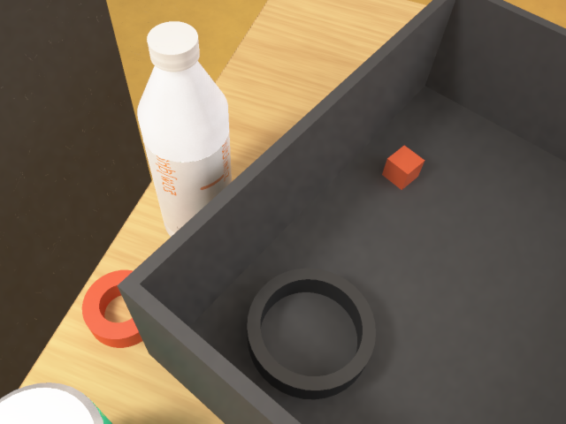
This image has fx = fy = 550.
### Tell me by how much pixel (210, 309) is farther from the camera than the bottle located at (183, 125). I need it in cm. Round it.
9

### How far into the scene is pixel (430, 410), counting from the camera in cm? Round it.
40

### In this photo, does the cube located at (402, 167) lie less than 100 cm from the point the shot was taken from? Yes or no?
Yes.

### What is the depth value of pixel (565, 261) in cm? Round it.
48

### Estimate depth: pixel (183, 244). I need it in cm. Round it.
33

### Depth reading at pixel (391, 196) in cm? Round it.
51

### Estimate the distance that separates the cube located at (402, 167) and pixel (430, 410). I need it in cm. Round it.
21

